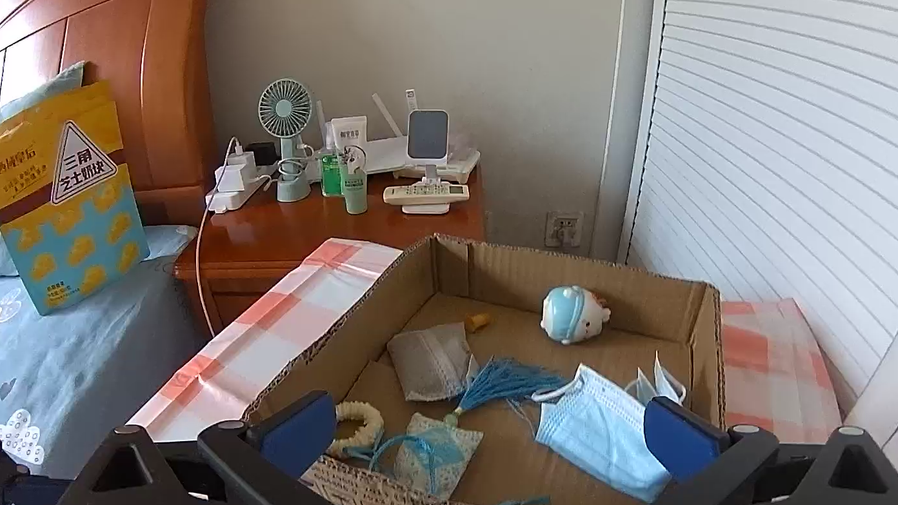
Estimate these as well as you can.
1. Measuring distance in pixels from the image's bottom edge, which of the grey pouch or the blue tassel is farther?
The grey pouch
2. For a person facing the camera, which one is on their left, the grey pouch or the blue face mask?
The blue face mask
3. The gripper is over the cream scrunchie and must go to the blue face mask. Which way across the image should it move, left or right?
Right
